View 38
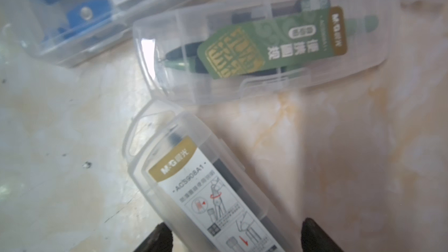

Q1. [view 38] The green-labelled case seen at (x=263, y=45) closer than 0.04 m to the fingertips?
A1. no

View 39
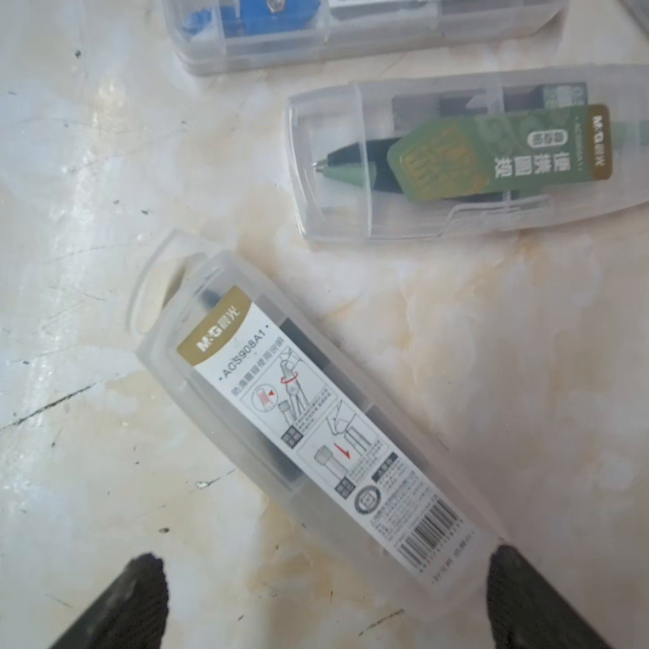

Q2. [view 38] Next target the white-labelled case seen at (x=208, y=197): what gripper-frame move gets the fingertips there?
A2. 0.014 m to the left, 0.026 m up and 0.002 m back.

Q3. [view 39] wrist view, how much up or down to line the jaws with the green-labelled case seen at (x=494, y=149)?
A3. 0.074 m up relative to the gripper axis.

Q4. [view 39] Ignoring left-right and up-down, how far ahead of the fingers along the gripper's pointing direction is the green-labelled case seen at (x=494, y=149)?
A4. Close to 0.086 m.

